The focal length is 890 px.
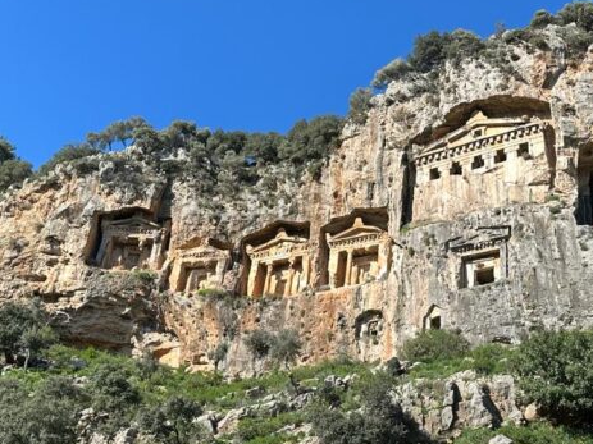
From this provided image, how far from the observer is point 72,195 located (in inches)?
1907

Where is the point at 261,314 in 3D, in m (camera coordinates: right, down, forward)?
(-1.55, 4.25, 41.41)

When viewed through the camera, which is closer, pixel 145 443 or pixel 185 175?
pixel 145 443

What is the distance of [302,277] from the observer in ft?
142

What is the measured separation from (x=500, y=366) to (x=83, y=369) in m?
19.2

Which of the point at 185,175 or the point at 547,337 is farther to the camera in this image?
the point at 185,175

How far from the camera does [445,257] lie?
36.1m

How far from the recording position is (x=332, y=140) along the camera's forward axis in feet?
153

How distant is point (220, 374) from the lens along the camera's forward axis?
39622mm

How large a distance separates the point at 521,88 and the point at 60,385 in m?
23.5

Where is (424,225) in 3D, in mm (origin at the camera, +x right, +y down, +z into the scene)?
(5521, 159, 38058)

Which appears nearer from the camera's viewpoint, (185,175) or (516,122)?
(516,122)

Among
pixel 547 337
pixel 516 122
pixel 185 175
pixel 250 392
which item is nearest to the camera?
pixel 547 337

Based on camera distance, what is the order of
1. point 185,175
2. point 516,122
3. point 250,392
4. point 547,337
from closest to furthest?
point 547,337 → point 250,392 → point 516,122 → point 185,175

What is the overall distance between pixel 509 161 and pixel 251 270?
14044 millimetres

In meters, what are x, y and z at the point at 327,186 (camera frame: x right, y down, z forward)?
(1.57, -1.79, 44.56)

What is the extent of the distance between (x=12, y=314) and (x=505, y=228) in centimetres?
2276

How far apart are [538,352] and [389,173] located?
60.9 ft

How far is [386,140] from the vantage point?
43190 millimetres

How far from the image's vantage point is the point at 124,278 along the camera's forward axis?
44.4 m

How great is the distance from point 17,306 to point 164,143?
12964mm

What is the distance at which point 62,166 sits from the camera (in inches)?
1971

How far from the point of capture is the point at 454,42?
45.6 meters
